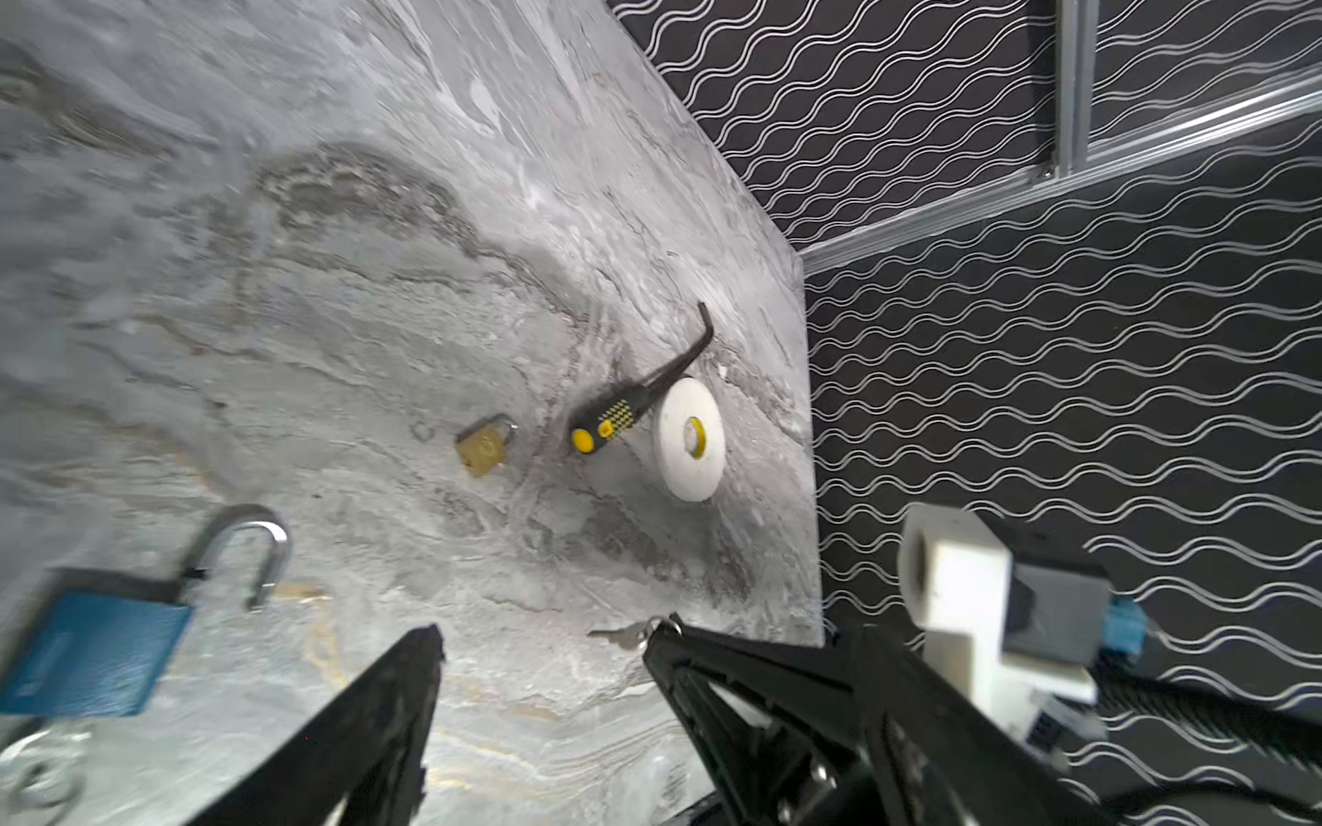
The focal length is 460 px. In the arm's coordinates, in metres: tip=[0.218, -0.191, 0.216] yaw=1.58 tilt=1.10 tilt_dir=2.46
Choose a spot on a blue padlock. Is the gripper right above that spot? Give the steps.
Blue padlock: at (107, 632)
Going straight down, the gripper lands at: (296, 589)
Gap right in the picture ≈ -0.058 m
Gap up in the picture ≈ -0.008 m
Picture right, in the arm's axes = (cos(yaw), sin(yaw)) = (cos(1.58), sin(1.58)) = (-0.009, 1.000)
Picture up, in the arm's axes = (-sin(yaw), cos(yaw)) = (-1.000, -0.009)
Move = gap right · picture right + gap up · picture up = -0.058 · (-0.009, 1.000) + (-0.008) · (-1.000, -0.009) = (0.009, -0.058) m
Target = tip + move = (0.218, -0.191) + (0.009, -0.058) = (0.227, -0.249) m
Distance to move = √(0.009² + (-0.058)²) = 0.059 m
Lined up (within 0.02 m)? 0.059 ≥ 0.02, so no
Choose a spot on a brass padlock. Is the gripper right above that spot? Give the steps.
Brass padlock: at (479, 445)
Going straight down, the gripper lands at: (296, 589)
Gap right in the picture ≈ 0.079 m
Gap up in the picture ≈ 0.072 m
Picture right, in the arm's axes = (cos(yaw), sin(yaw)) = (cos(1.58), sin(1.58)) = (-0.009, 1.000)
Picture up, in the arm's axes = (-sin(yaw), cos(yaw)) = (-1.000, -0.009)
Move = gap right · picture right + gap up · picture up = 0.079 · (-0.009, 1.000) + 0.072 · (-1.000, -0.009) = (-0.073, 0.078) m
Target = tip + move = (0.218, -0.191) + (-0.073, 0.078) = (0.145, -0.113) m
Distance to move = √((-0.073)² + 0.078²) = 0.107 m
Lined up (within 0.02 m)? 0.107 ≥ 0.02, so no
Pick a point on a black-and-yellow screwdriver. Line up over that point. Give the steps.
Black-and-yellow screwdriver: at (603, 420)
Going straight down, the gripper lands at: (296, 589)
Gap right in the picture ≈ 0.170 m
Gap up in the picture ≈ 0.100 m
Picture right, in the arm's axes = (cos(yaw), sin(yaw)) = (cos(1.58), sin(1.58)) = (-0.009, 1.000)
Picture up, in the arm's axes = (-sin(yaw), cos(yaw)) = (-1.000, -0.009)
Move = gap right · picture right + gap up · picture up = 0.170 · (-0.009, 1.000) + 0.100 · (-1.000, -0.009) = (-0.102, 0.169) m
Target = tip + move = (0.218, -0.191) + (-0.102, 0.169) = (0.116, -0.022) m
Distance to move = √((-0.102)² + 0.169²) = 0.197 m
Lined up before the move (within 0.02 m)? 0.197 ≥ 0.02, so no
